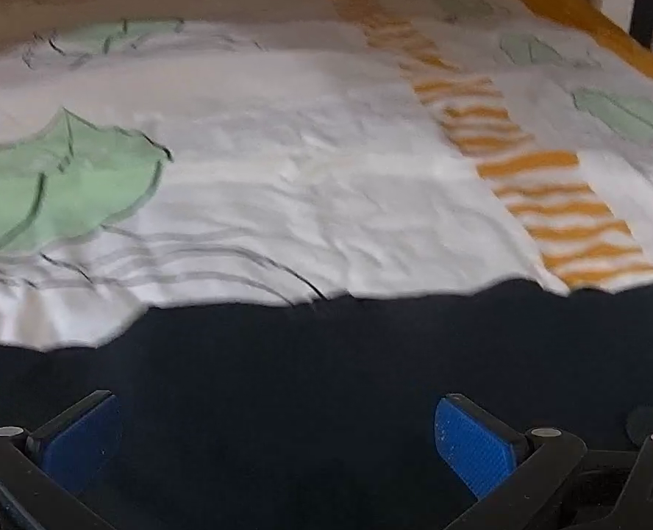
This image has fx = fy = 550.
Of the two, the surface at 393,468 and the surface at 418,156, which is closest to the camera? the surface at 393,468
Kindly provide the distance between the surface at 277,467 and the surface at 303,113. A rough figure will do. roughly 16 in
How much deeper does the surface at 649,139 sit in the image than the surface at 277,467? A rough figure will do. roughly 13 in
